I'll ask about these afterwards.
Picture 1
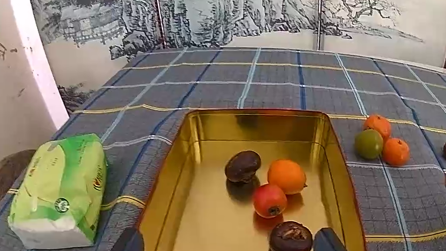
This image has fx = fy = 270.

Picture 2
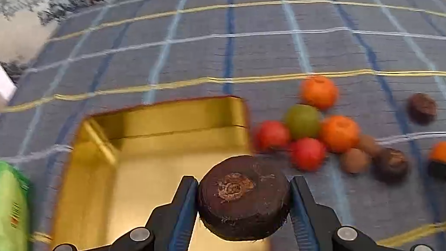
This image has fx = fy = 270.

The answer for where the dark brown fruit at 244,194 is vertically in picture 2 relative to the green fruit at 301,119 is down.
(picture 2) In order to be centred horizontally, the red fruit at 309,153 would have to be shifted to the left.
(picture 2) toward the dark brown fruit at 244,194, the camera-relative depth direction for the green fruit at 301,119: closer
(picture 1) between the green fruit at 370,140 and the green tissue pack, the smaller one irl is the green fruit.
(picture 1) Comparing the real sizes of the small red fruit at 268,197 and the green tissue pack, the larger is the green tissue pack.
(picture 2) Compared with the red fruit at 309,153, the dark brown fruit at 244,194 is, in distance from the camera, closer.
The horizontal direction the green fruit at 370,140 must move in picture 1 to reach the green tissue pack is left.
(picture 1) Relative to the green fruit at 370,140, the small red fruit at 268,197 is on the left in the image.
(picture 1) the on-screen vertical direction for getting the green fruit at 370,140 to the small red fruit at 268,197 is down
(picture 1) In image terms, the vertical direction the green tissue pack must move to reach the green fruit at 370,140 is up.
